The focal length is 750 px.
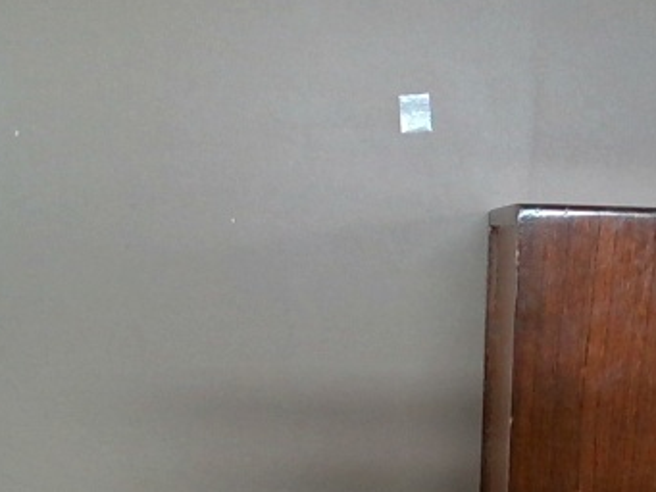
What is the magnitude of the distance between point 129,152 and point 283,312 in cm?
17.3

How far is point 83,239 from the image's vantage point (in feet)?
2.032

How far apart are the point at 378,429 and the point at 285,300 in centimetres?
12.7

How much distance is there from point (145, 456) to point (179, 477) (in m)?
0.033

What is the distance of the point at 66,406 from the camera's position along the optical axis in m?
0.625

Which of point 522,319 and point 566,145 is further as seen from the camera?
point 566,145

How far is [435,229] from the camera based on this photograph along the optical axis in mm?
584

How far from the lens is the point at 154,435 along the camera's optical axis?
616 mm

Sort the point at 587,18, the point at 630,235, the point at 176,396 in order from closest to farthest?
the point at 630,235, the point at 587,18, the point at 176,396

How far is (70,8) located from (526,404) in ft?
1.531

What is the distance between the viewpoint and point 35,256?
62.5 cm

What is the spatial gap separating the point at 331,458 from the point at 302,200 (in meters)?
0.208

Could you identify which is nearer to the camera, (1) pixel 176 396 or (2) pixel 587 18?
(2) pixel 587 18

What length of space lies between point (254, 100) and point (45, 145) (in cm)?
16.9

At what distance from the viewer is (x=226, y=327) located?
0.607 m

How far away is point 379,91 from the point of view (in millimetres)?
587

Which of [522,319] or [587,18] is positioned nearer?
[522,319]

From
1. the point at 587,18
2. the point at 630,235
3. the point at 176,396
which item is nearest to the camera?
the point at 630,235

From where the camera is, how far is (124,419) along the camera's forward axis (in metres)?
0.619

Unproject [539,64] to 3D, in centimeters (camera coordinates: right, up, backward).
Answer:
(16.4, 14.1, -57.1)

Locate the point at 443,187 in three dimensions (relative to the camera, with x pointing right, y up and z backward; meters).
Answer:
(0.091, 0.046, -0.583)

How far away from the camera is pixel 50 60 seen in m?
0.619

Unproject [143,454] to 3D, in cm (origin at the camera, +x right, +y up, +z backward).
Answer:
(-14.8, -17.0, -61.8)
